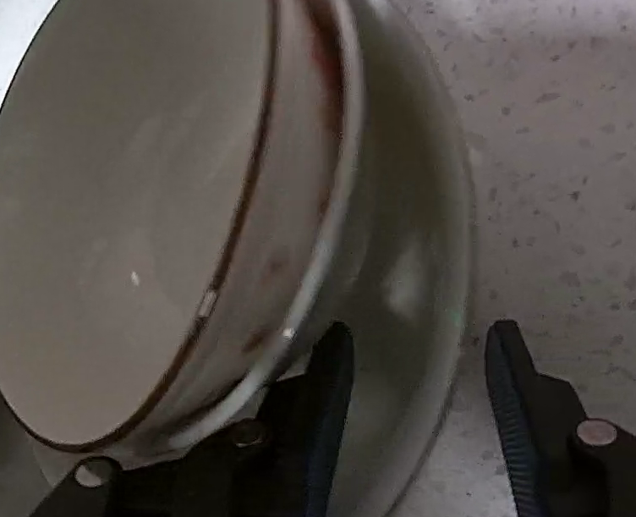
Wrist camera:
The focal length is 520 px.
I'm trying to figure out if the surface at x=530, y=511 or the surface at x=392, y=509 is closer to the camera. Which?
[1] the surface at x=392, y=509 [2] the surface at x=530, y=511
2
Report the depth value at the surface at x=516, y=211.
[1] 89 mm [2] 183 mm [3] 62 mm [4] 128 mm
4
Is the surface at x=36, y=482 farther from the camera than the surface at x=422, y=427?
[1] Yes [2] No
1
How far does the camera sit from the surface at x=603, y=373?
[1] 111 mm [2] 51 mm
1
